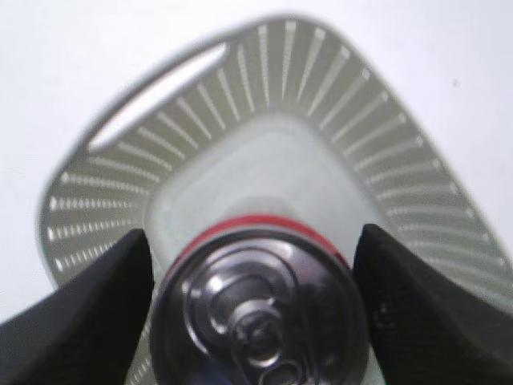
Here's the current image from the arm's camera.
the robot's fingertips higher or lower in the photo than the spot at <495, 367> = higher
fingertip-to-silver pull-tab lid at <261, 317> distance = 3.2 cm
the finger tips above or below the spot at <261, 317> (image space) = above
